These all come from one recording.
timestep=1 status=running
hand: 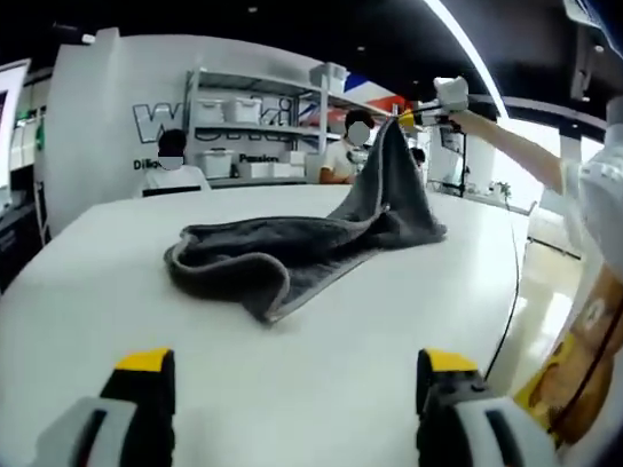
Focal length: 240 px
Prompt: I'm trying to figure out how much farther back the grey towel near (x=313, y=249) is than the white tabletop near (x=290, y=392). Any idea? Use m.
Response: That's about 0.198 m.

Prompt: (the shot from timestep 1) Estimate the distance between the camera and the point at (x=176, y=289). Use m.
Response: Maybe 0.248 m.

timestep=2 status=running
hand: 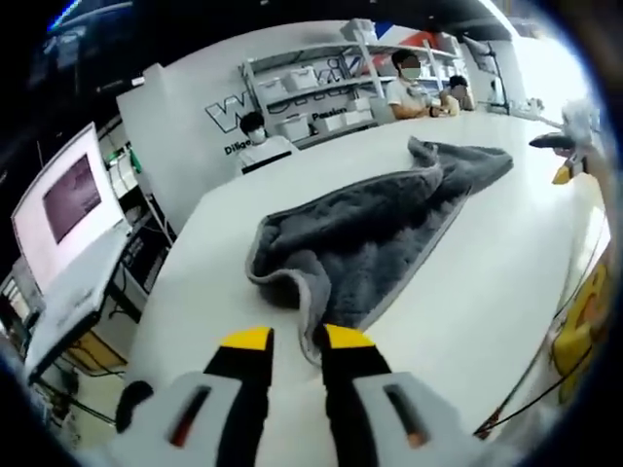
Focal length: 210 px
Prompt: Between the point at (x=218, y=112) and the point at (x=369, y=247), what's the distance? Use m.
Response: I'd say 2.670 m.

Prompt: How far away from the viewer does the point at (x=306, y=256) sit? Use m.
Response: About 0.252 m from the camera.

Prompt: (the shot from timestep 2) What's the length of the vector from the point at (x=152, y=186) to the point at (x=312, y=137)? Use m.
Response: Looks like 2.128 m.

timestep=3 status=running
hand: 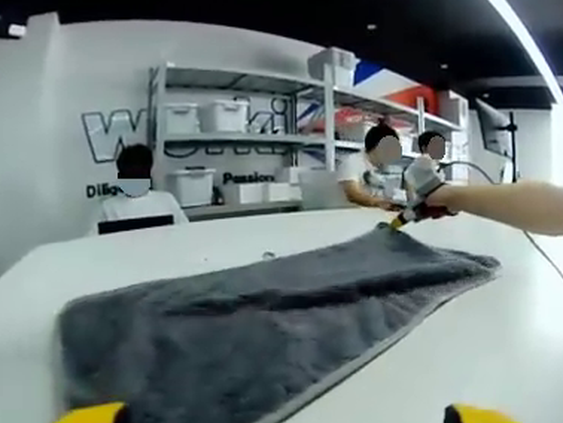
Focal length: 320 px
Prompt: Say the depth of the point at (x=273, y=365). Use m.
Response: About 0.236 m from the camera.

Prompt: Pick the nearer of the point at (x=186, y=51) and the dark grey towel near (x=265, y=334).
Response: I'd say the dark grey towel near (x=265, y=334).

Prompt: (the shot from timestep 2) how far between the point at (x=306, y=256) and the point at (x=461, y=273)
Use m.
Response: 0.185 m

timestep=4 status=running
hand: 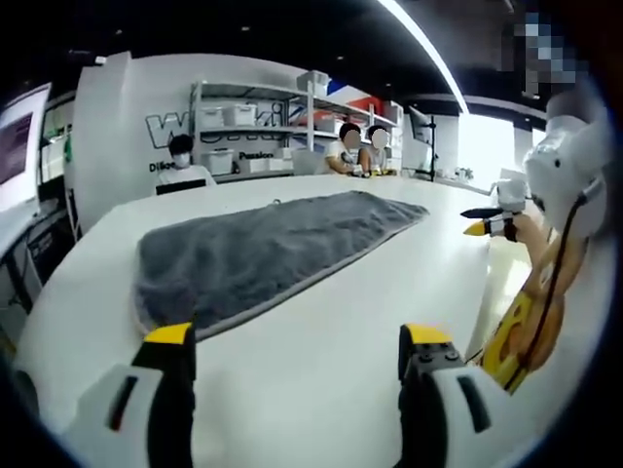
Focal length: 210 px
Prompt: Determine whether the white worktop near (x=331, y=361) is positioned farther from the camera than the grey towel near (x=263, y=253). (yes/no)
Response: no

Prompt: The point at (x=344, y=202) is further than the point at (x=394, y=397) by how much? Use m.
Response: Roughly 0.485 m.

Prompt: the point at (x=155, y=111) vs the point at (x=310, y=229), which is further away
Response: The point at (x=155, y=111), by depth.

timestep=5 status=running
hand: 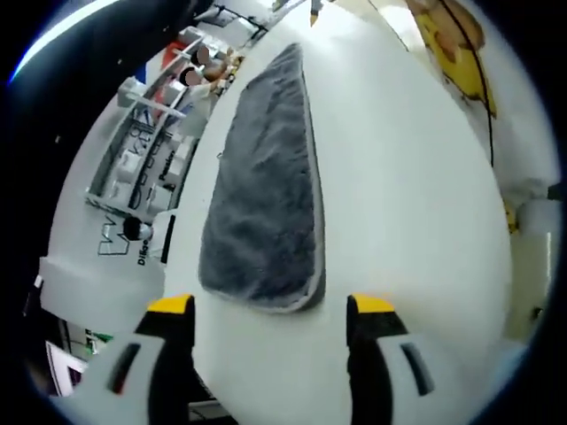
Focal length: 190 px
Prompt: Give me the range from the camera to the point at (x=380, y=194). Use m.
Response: 0.152 m, roughly.

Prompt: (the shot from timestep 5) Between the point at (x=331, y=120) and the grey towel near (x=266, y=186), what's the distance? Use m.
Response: Roughly 0.137 m in a straight line.

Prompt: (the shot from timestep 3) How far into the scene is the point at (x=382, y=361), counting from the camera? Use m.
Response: Its depth is about 0.247 m.

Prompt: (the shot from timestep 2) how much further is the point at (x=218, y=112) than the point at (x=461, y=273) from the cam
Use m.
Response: Depth difference is 1.889 m.

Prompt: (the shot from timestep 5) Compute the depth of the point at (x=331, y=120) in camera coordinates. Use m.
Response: Depth: 0.230 m.

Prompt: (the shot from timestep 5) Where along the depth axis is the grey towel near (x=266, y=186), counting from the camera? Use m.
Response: The grey towel near (x=266, y=186) sits about 0.280 m away.

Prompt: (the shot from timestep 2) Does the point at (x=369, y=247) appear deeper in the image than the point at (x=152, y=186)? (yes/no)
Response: no

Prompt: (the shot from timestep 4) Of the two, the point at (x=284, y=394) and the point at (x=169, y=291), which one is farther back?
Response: Farther: the point at (x=169, y=291)

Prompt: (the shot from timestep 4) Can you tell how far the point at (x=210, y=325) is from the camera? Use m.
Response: About 0.159 m.

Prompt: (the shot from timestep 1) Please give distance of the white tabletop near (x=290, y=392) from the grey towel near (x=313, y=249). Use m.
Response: The distance is about 0.216 m.

